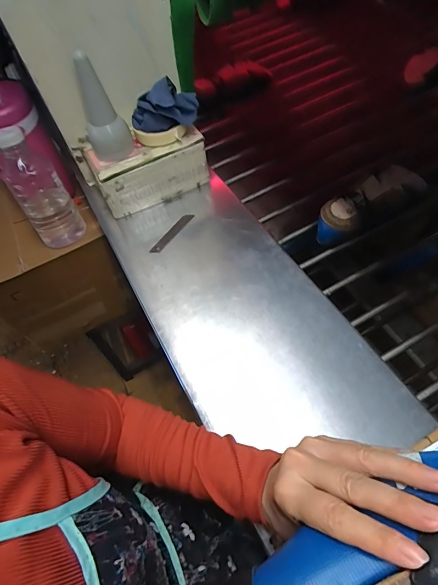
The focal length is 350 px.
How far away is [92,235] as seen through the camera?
73.0 centimetres

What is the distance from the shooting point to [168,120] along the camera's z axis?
571mm

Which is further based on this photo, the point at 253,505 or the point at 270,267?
the point at 270,267

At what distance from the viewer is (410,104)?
806 millimetres

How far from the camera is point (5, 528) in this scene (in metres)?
0.178

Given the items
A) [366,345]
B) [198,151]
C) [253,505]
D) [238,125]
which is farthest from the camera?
[238,125]

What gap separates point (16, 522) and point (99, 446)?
13.8 centimetres

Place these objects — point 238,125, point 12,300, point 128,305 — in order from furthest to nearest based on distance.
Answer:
1. point 128,305
2. point 238,125
3. point 12,300

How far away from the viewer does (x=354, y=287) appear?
0.820 m

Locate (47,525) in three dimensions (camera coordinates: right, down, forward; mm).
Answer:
(-96, 130, 197)

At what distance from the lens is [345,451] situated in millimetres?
237

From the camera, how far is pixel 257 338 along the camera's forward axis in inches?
18.96

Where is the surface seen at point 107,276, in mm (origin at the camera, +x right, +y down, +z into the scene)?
(-260, -38, 827)

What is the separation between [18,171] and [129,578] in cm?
65.3

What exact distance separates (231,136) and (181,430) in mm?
704

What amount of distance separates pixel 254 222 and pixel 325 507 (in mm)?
469

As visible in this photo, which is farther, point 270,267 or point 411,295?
point 411,295

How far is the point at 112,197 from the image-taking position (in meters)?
0.600

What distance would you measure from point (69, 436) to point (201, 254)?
1.251 feet

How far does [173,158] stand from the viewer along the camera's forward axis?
606 millimetres

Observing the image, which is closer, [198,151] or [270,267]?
[270,267]

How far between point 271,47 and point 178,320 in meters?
0.866

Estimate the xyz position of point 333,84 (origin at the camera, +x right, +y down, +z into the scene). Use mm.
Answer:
(288, -519, 885)
